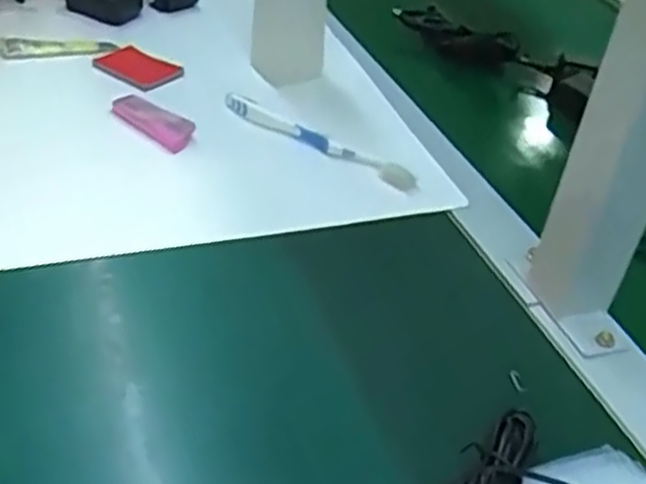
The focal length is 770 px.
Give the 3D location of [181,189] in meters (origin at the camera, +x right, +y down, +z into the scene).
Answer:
(-0.146, -0.054, 0.797)

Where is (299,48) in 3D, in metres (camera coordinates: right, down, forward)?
(-0.022, -0.177, 0.705)

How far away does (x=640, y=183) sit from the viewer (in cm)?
45.3

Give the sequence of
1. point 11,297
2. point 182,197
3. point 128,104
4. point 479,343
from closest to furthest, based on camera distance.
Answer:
point 11,297 < point 128,104 < point 479,343 < point 182,197

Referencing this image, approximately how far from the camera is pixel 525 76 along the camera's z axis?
0.83 m

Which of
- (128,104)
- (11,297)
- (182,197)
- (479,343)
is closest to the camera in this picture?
(11,297)

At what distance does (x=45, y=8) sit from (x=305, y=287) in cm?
42.4

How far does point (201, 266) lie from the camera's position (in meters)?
0.54

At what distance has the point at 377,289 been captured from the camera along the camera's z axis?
667 millimetres

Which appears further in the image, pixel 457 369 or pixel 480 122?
pixel 480 122

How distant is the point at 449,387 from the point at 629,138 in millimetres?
369

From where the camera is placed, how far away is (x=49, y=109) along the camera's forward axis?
73.5cm

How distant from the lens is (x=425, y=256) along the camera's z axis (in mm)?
654

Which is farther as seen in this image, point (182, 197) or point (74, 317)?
point (182, 197)

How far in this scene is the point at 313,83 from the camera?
73.0 cm

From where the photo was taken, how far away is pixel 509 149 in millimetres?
877

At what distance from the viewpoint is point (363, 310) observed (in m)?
0.68

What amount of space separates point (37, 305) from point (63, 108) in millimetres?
288

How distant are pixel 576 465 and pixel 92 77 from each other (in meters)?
0.54

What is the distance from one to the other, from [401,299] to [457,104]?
282 mm

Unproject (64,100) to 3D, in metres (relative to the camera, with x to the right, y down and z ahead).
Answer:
(-0.245, -0.134, 0.735)

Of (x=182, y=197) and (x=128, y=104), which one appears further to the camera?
(x=182, y=197)

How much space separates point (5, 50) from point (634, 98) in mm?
543
